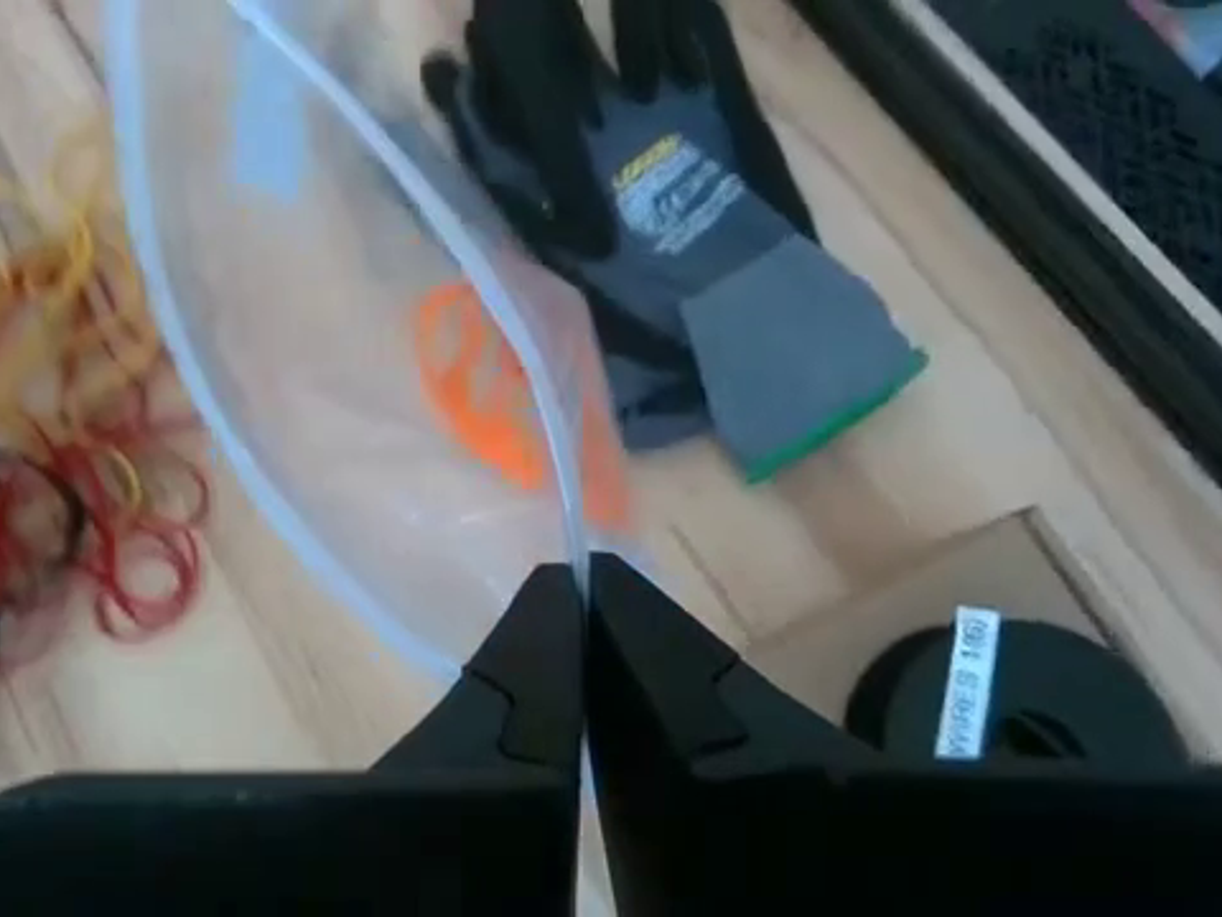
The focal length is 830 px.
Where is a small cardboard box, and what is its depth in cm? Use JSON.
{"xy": [996, 569], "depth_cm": 23.5}
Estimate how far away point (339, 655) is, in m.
0.295
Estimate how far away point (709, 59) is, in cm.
31.2
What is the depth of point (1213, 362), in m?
0.275
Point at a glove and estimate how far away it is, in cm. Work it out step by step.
Position in the image: (622, 161)
Edges: (560, 273), (778, 147)
Size in pixels = √((778 − 560)² + (273 − 147)²) = 252 px
Real size ≈ 9.4 cm
Depth = focal length × real size / size in pixels = 830 × 9.4 / 252 = 31.0 cm
